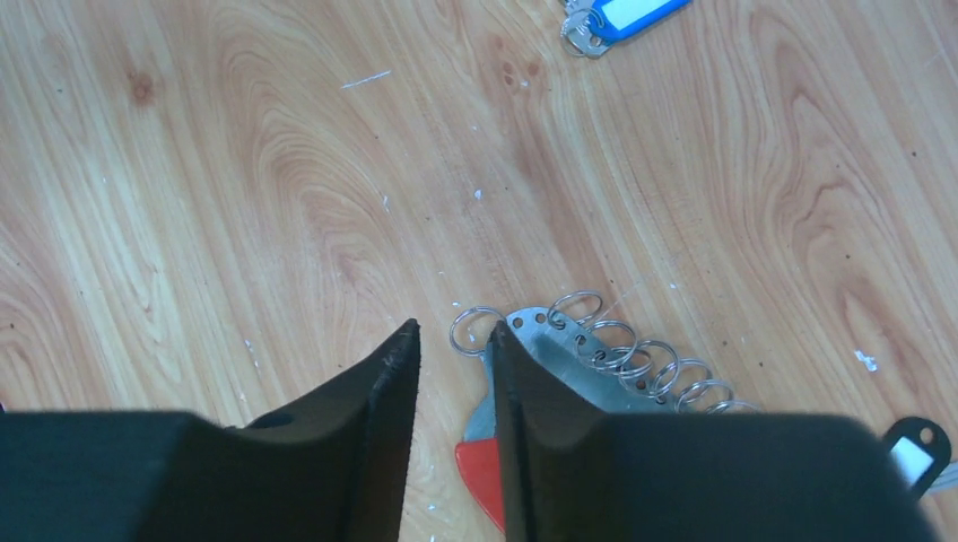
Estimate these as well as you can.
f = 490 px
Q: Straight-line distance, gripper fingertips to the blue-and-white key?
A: 14.6 cm.
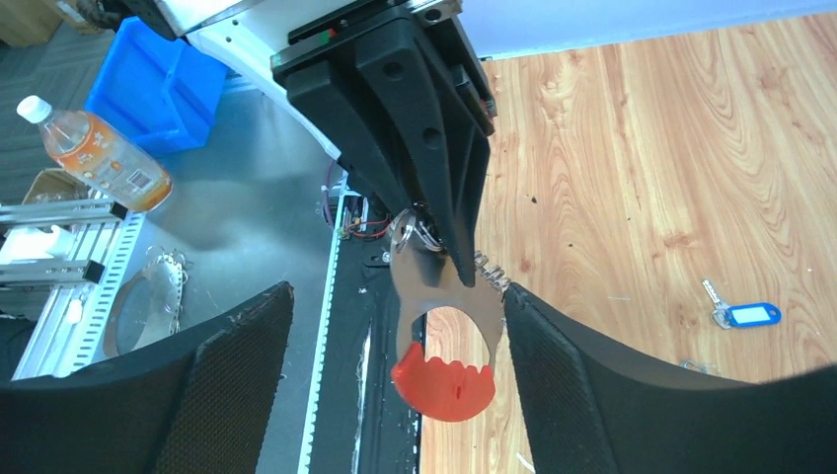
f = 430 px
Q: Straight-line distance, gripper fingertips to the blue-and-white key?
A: 44.0 cm.
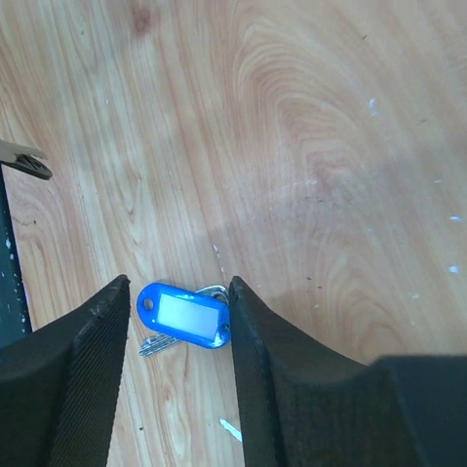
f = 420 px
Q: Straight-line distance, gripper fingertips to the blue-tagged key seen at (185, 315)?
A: 4.0 cm.
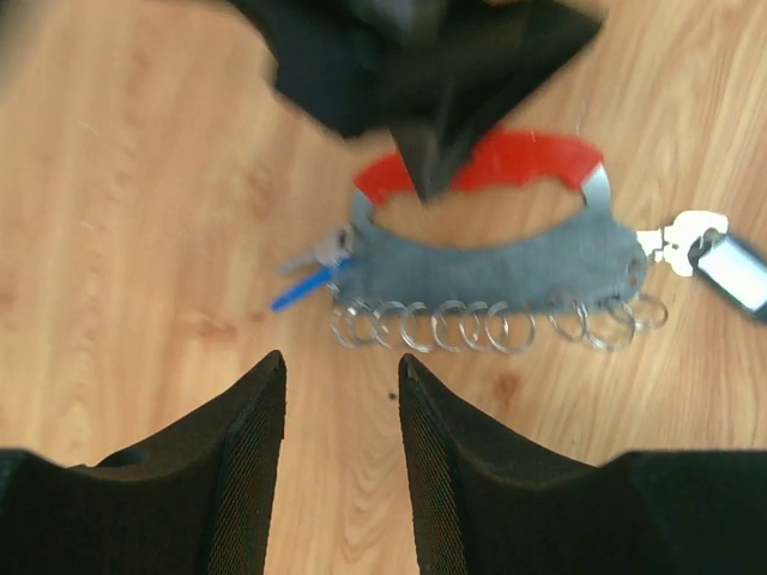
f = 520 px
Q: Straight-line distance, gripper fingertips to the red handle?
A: 15.3 cm.
